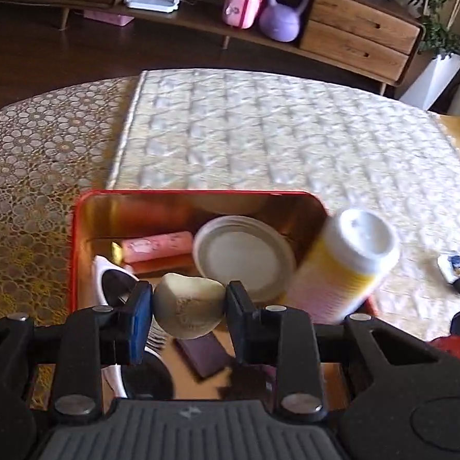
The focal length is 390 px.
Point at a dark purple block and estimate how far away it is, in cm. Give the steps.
Pixel: (206, 354)
Edges: (187, 363), (219, 341)
Apparent size = √((219 − 187)² + (363 − 341)²) = 39 px
Real size ≈ 2.4 cm
Depth = focal length × real size ÷ apparent size = 390 × 2.4 ÷ 39 = 24.0 cm
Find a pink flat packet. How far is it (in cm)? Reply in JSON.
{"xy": [159, 245], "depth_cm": 27.6}
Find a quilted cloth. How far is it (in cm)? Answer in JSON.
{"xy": [270, 133], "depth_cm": 44.7}
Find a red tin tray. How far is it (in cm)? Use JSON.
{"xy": [193, 195], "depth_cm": 26.8}
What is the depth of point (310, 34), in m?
1.48
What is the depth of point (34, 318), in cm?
24.5
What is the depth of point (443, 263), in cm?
33.1
